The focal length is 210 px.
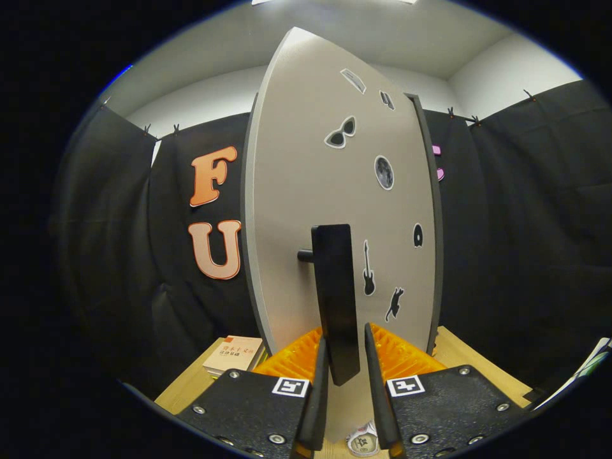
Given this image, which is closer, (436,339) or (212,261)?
(436,339)

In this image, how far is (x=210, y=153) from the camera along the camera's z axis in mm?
962

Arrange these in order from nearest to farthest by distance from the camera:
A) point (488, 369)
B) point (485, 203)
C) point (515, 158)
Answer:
point (488, 369), point (515, 158), point (485, 203)

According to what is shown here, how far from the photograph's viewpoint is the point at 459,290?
0.862m

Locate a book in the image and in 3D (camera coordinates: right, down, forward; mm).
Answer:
(234, 354), at (-263, 454, 539)

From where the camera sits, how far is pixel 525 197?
1.927 feet

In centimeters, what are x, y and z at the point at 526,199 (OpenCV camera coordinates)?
(106.0, -19.6, 58.4)

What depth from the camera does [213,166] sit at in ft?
3.114

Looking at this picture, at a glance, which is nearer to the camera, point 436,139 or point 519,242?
point 519,242

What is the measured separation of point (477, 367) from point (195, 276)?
123.8 centimetres

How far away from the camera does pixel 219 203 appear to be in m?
0.925

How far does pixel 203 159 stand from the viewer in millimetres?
962

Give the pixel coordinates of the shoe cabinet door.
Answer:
(301, 191)

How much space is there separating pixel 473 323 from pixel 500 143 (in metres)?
1.280

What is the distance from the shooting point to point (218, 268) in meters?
0.908

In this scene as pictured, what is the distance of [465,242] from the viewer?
0.870m

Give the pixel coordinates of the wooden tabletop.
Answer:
[479,366]

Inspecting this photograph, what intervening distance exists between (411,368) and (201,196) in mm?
1079

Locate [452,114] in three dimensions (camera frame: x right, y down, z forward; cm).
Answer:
(86.6, -87.9, 89.2)

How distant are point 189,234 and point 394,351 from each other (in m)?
1.055
